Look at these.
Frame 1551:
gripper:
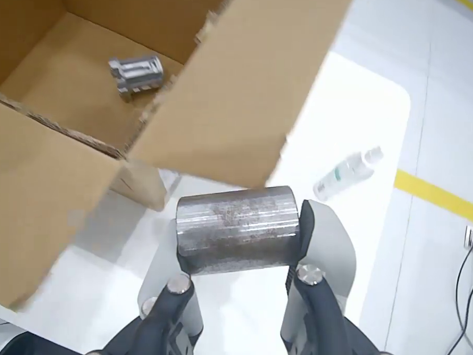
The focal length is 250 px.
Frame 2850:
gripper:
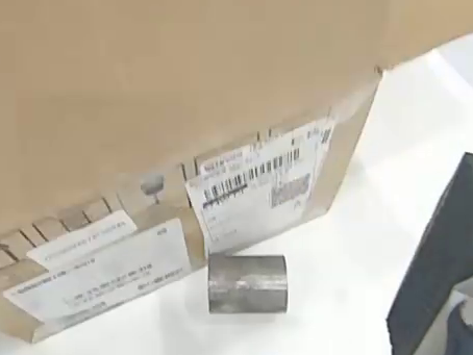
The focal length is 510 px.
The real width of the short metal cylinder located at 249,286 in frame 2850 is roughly 4.9 cm.
